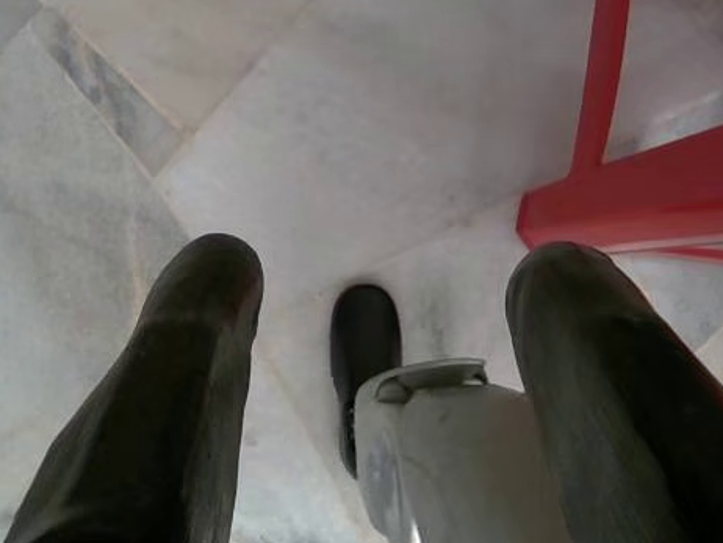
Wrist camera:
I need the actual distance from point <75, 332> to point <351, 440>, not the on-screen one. ~11.9 in
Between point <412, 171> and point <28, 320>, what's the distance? ~16.5 in
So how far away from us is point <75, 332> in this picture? ~25.1 in
